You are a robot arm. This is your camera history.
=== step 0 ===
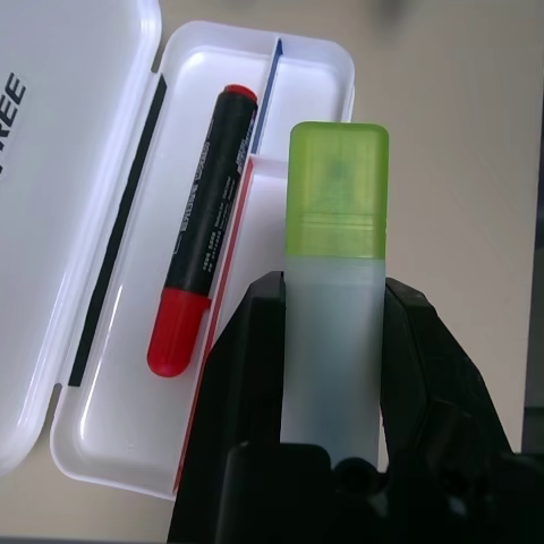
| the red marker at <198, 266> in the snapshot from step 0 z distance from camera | 7 in |
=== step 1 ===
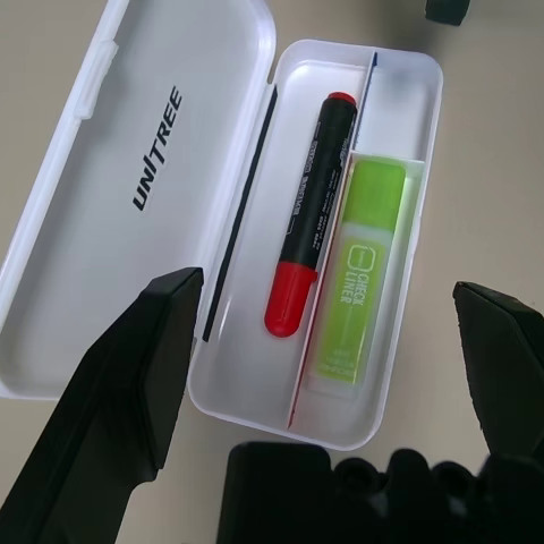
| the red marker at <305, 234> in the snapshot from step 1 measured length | 5 in |
